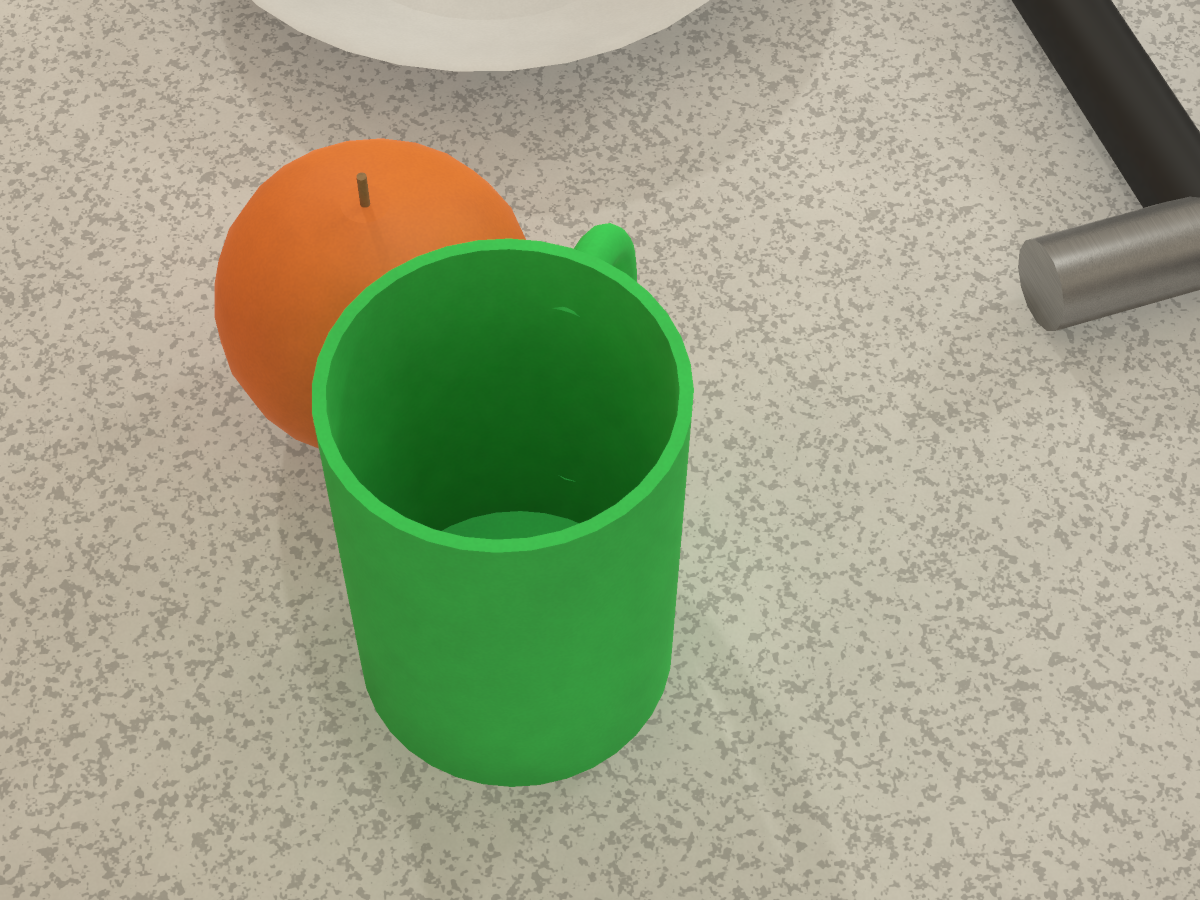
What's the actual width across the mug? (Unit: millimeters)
Best guess: 77 millimetres.
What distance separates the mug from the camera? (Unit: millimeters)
510 millimetres.
